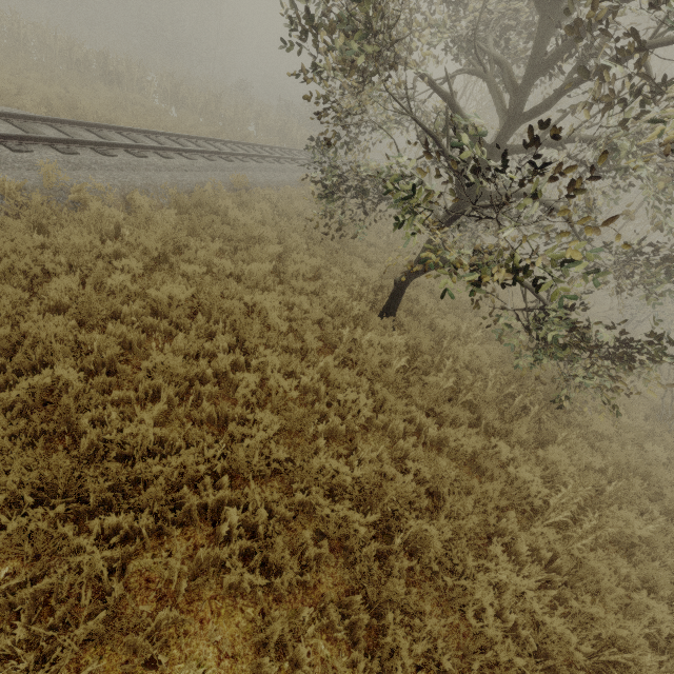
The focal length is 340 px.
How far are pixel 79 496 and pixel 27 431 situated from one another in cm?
105

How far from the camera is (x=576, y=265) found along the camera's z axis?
306 centimetres

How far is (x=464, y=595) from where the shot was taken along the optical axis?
4.06 metres

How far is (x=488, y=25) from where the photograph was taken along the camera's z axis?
7.76 m

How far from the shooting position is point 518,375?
806 centimetres

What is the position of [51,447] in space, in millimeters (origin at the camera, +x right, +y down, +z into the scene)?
(-2910, 1120, 3430)

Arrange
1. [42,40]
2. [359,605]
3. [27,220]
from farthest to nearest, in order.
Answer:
[42,40], [27,220], [359,605]

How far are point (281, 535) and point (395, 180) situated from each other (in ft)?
14.2

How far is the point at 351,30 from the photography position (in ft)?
14.3

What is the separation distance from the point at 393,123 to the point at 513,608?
11.0 meters

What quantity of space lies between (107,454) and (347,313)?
17.1ft

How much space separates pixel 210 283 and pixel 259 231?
3.02m

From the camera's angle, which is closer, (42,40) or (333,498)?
(333,498)

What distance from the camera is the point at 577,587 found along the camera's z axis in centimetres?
451

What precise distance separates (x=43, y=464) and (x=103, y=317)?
2.54m

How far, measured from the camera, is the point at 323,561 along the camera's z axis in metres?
3.79

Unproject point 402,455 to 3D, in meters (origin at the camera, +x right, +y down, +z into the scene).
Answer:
(1.02, 1.83, 5.20)

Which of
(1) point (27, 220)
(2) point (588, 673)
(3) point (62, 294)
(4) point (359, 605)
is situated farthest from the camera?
(1) point (27, 220)

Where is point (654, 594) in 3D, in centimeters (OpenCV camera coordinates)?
(458, 372, 486)

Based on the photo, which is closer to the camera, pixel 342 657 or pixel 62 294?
pixel 342 657

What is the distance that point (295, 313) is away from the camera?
7.15 meters

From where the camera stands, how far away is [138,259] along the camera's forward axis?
6.13 metres

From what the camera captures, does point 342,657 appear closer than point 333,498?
Yes
